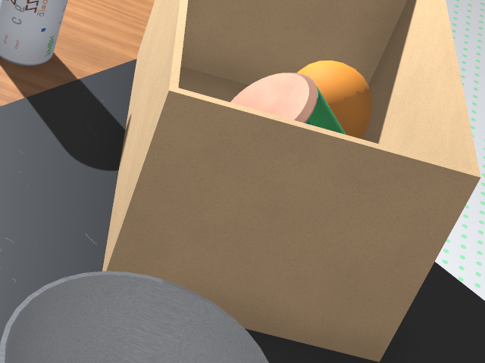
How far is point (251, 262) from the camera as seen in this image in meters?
0.857

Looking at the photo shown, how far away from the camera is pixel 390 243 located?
84.4 centimetres

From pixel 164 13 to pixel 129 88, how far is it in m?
0.126

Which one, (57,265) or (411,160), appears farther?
(57,265)

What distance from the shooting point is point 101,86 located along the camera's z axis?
105.9 centimetres

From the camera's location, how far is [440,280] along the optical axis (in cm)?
100.2

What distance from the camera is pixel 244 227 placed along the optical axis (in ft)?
2.751

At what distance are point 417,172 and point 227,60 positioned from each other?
33.8 cm

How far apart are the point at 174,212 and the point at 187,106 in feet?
0.269

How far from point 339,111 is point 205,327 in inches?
7.76

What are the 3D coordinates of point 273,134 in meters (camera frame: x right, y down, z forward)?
(0.019, -0.029, 0.794)

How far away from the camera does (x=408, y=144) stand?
0.961m

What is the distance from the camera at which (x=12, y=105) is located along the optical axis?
39.49 inches

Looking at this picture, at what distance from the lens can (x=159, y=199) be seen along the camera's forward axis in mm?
826

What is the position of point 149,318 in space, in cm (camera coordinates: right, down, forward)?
(-5.8, 8.5, 81.7)

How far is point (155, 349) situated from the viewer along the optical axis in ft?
2.684

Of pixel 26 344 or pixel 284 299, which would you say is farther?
pixel 284 299

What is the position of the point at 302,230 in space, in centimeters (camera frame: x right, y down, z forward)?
(3.8, 3.1, 83.9)

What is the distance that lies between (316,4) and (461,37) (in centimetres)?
201.2

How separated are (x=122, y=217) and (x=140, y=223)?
0.019 m
